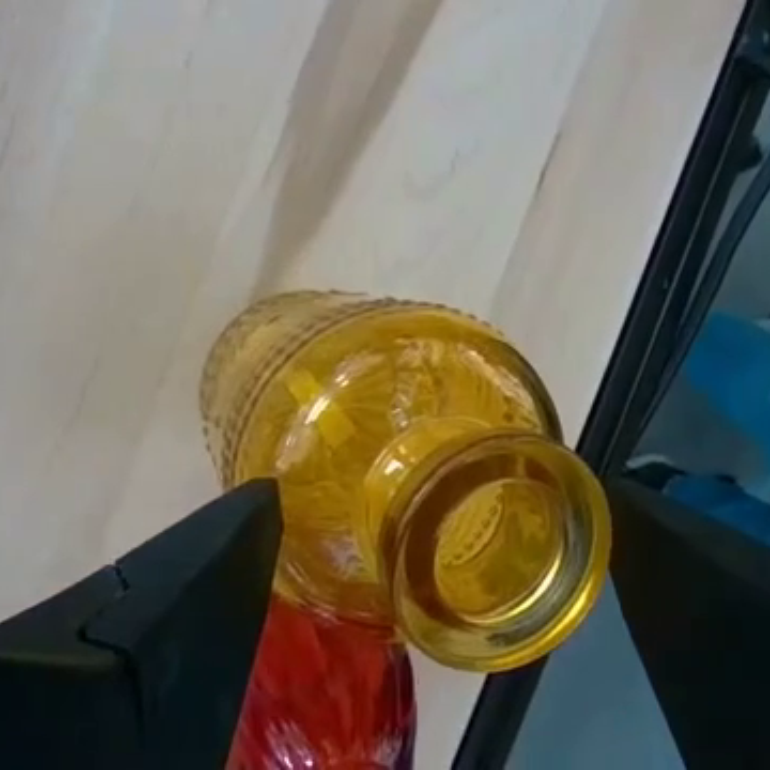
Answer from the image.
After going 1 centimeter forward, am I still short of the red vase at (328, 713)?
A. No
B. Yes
B
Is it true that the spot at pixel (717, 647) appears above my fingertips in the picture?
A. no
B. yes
A
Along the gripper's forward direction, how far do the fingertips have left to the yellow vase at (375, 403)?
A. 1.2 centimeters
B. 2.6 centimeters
A
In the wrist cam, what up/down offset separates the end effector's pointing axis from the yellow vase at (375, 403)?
1.4 centimeters up.
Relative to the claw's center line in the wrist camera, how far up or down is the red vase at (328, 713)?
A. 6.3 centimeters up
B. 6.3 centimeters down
B
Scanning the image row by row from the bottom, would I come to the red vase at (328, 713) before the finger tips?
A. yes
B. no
A
